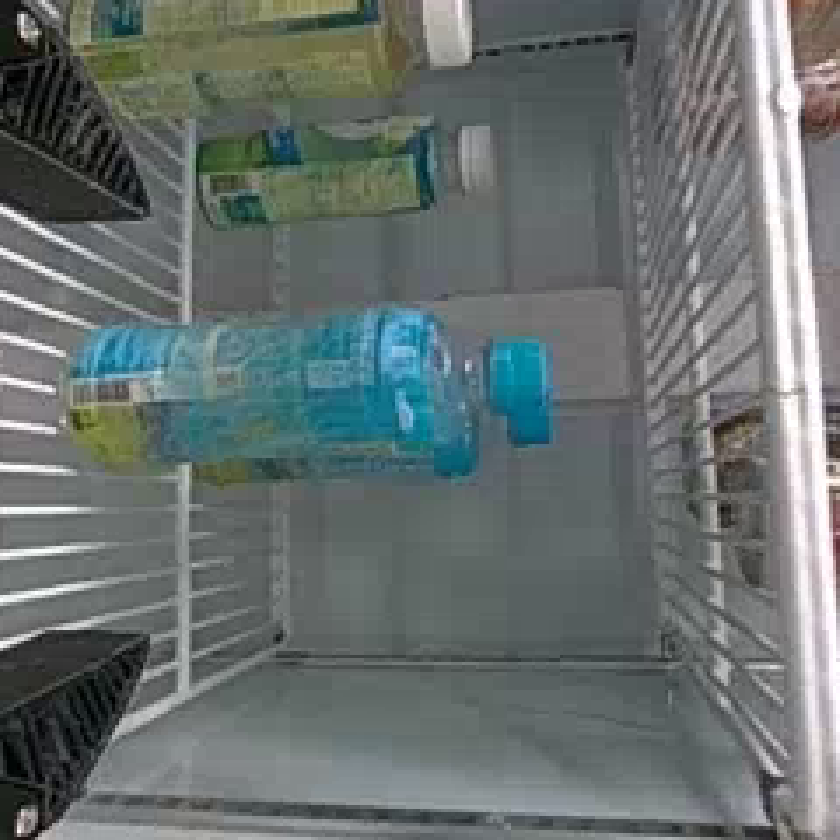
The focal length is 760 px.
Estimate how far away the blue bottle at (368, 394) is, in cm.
32.0
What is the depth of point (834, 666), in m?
0.207
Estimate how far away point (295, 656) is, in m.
0.565
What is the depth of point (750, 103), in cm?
22.9
